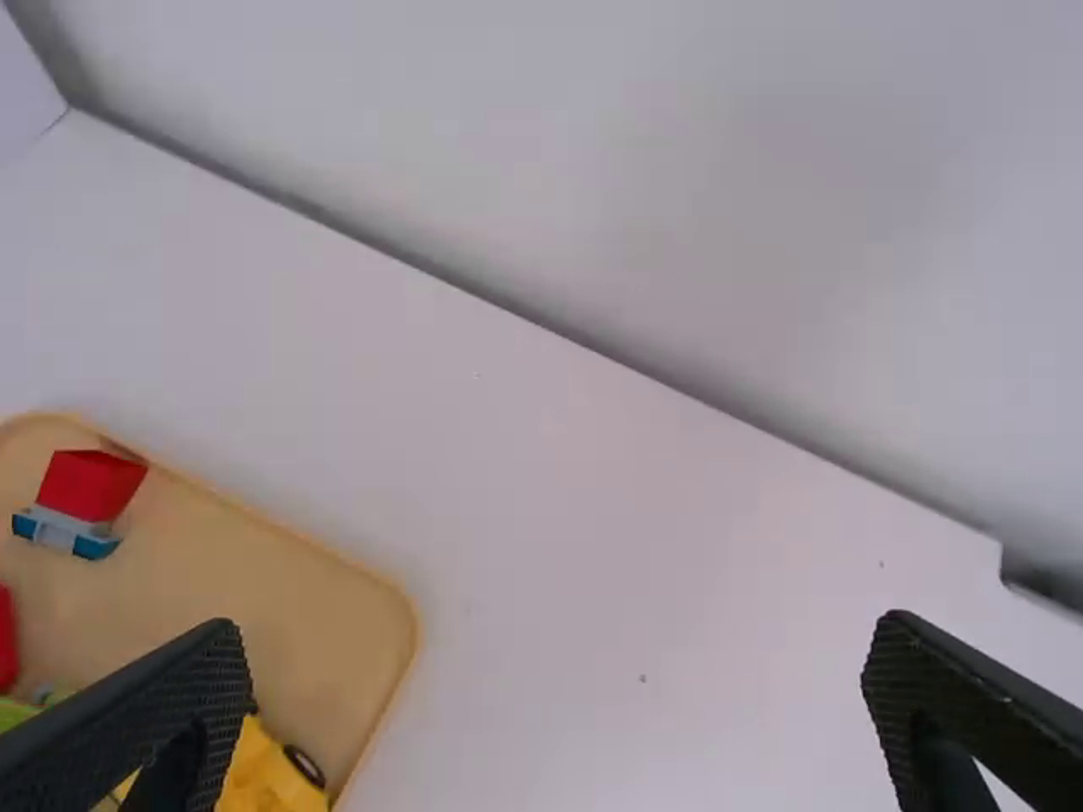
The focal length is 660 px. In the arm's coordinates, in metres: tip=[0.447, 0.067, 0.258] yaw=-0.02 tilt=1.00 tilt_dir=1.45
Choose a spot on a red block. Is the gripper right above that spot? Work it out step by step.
Red block: pixel (93, 484)
Going straight down, the gripper lands at: (474, 761)
Error right in the image ≈ -0.208 m
Error up in the image ≈ 0.126 m
Image right, in the arm's axes = (cos(yaw), sin(yaw)) = (cos(-0.02), sin(-0.02)) = (1.000, -0.020)
Image up, in the arm's axes = (-sin(yaw), cos(yaw)) = (0.020, 1.000)
Move = error right * image right + error up * image up = -0.208 * (1.000, -0.020) + 0.126 * (0.020, 1.000) = (-0.205, 0.130) m
Target = tip + move = (0.447, 0.067) + (-0.205, 0.130) = (0.242, 0.197) m
Length of the move = sqrt((-0.205)^2 + 0.130^2) = 0.243 m
Lined up (within 0.02 m)? 0.243 >= 0.02, so no
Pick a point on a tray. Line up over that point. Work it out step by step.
Tray: pixel (256, 584)
Going straight down, the gripper lands at: (474, 761)
Error right in the image ≈ -0.124 m
Error up in the image ≈ 0.086 m
Image right, in the arm's axes = (cos(yaw), sin(yaw)) = (cos(-0.02), sin(-0.02)) = (1.000, -0.020)
Image up, in the arm's axes = (-sin(yaw), cos(yaw)) = (0.020, 1.000)
Move = error right * image right + error up * image up = -0.124 * (1.000, -0.020) + 0.086 * (0.020, 1.000) = (-0.122, 0.088) m
Target = tip + move = (0.447, 0.067) + (-0.122, 0.088) = (0.325, 0.155) m
Length of the move = sqrt((-0.122)^2 + 0.088^2) = 0.150 m
Lined up before the move (within 0.02 m)? 0.150 >= 0.02, so no
